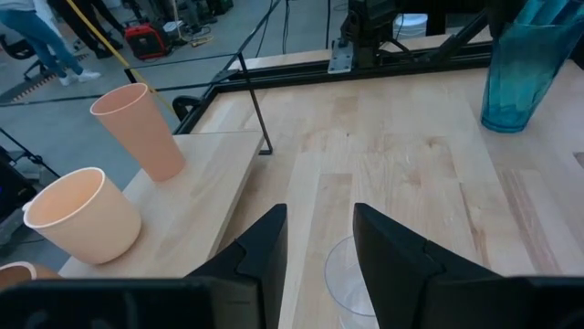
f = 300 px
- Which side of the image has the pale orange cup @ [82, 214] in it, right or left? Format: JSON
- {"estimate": "left"}
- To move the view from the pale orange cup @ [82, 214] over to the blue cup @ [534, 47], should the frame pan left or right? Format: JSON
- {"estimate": "right"}
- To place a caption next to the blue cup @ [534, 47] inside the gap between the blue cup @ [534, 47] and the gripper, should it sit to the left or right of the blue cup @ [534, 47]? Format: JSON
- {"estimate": "left"}
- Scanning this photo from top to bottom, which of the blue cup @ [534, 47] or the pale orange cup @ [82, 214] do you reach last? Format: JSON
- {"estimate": "the pale orange cup"}
